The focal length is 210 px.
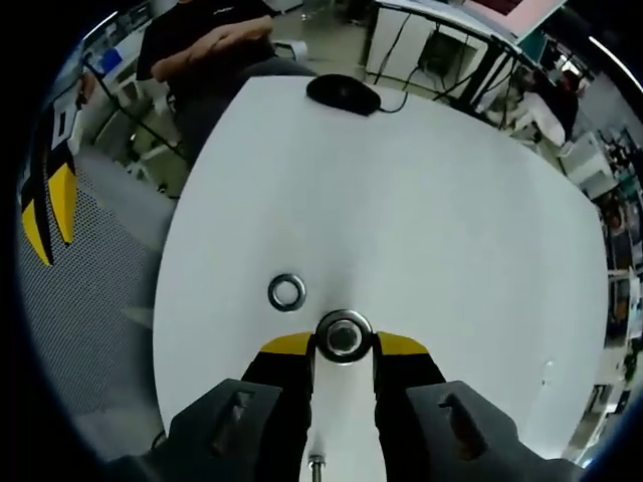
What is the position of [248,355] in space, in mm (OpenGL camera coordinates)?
(-86, -115, -175)

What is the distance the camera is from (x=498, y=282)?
213mm

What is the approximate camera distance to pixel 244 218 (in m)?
0.213

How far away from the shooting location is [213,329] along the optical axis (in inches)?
7.01

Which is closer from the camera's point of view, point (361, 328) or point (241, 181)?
point (361, 328)

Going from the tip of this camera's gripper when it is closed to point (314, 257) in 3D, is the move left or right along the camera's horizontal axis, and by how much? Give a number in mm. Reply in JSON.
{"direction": "left", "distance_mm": 32}

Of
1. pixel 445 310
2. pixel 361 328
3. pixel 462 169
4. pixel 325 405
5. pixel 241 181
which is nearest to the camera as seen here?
pixel 361 328

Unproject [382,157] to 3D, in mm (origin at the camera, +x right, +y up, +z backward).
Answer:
(58, 104, -247)

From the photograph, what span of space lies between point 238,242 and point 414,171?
0.223 metres

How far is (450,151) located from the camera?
263mm

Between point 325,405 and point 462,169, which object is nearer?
point 325,405

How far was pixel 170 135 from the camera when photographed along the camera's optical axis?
1018mm

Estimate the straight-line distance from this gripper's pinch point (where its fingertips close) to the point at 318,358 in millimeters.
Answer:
83

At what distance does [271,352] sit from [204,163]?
0.257 metres

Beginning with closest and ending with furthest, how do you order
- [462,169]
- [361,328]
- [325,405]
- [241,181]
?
[361,328], [325,405], [241,181], [462,169]

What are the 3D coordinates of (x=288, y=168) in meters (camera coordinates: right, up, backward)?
(-0.054, 0.084, -0.233)

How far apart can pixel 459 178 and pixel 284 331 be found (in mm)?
288

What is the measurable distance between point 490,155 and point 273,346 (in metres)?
0.404

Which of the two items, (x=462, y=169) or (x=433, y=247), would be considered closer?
(x=433, y=247)

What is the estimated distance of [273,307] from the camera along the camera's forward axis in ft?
0.625

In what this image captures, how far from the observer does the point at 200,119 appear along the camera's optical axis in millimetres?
494

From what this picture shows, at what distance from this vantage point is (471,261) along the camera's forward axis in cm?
21.8

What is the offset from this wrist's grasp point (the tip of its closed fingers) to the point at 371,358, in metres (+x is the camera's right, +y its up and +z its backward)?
(0.023, -0.061, -0.055)

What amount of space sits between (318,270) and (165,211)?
20.9 centimetres

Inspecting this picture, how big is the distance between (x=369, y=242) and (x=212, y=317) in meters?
0.182

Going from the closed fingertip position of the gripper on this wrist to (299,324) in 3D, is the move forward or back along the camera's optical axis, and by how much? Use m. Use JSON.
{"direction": "forward", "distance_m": 0.060}

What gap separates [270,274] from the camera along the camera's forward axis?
0.654 feet
